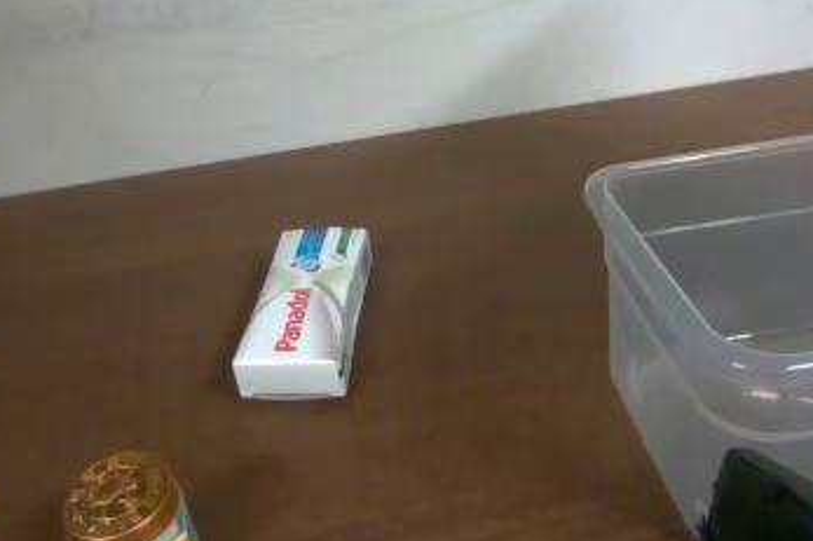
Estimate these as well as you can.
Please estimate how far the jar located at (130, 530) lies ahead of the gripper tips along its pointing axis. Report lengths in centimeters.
10.8 cm
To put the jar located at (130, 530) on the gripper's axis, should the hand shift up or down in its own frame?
down
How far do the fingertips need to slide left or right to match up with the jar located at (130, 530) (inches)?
2.8 in left
